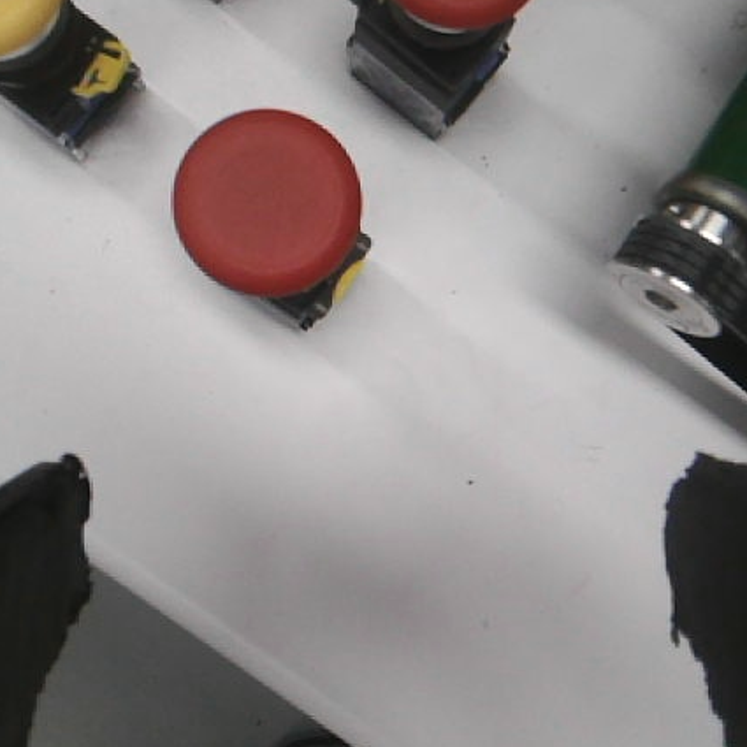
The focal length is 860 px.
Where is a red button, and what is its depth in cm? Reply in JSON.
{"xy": [266, 185], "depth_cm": 17.4}
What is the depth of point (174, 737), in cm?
86.8
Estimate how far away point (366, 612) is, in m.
0.24
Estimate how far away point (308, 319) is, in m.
0.22
